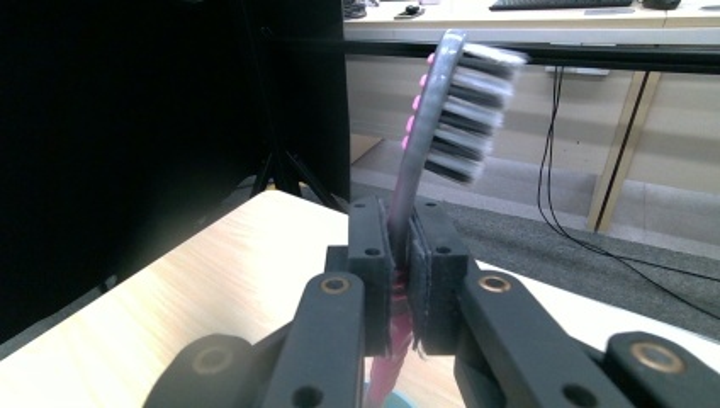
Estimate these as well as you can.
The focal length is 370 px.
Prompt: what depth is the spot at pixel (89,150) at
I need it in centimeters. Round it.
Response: ~83 centimeters

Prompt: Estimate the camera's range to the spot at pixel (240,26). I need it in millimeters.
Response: ~1139 millimeters

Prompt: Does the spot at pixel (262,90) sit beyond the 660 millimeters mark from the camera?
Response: Yes

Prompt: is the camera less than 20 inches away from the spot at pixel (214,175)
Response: No

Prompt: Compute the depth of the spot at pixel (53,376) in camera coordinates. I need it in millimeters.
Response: ~364 millimeters

